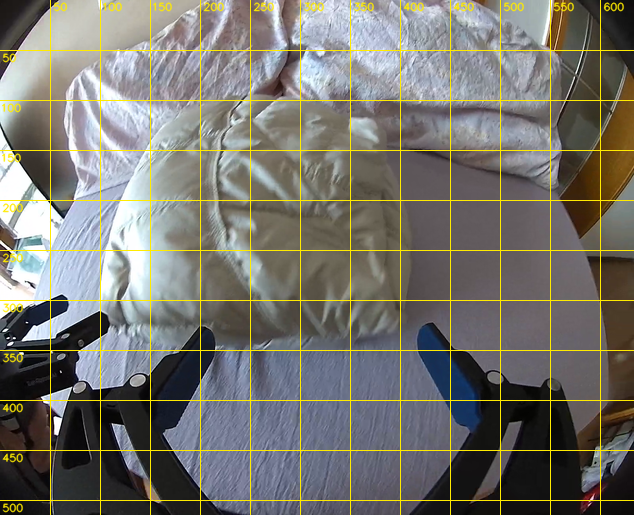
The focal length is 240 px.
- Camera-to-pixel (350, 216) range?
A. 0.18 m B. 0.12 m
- A.
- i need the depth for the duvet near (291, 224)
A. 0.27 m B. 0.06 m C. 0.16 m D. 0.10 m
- C.
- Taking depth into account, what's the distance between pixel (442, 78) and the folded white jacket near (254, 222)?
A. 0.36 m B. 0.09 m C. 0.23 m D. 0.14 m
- A.
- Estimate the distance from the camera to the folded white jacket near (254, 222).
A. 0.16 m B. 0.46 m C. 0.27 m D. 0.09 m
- A.
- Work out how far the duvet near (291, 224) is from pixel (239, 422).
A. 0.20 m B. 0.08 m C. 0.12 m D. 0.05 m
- A.
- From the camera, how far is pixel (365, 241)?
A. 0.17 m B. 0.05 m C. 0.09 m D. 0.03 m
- A.
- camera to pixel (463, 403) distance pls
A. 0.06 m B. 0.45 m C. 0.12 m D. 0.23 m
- A.
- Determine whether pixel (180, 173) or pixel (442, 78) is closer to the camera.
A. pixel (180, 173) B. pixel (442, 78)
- A.
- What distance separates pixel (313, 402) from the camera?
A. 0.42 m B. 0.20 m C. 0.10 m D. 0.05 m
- B.
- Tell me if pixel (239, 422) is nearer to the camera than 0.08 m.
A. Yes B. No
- B.
